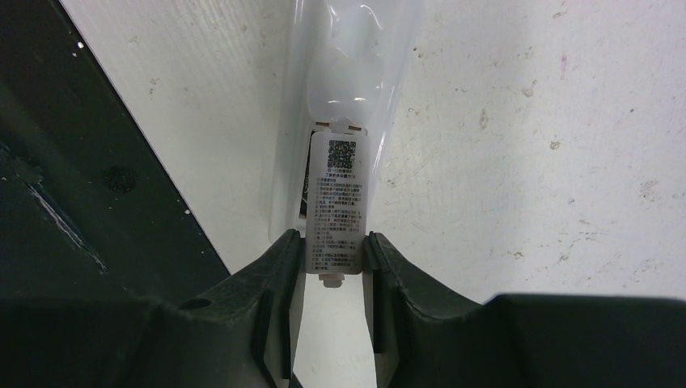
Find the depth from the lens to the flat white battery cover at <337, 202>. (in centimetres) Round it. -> 14 centimetres
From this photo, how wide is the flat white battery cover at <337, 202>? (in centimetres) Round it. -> 2 centimetres
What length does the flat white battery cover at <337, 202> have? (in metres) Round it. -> 0.05 metres
